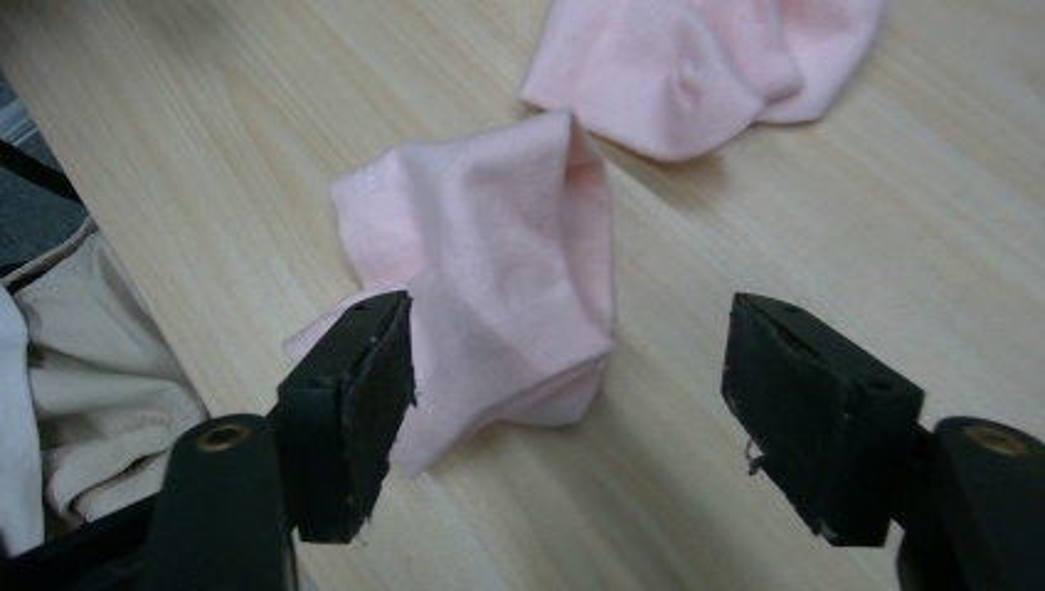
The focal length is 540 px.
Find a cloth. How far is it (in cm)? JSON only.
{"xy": [474, 215], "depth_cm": 12.6}
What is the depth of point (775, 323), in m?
0.085
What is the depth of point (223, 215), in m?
0.176
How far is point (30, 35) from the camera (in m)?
0.212
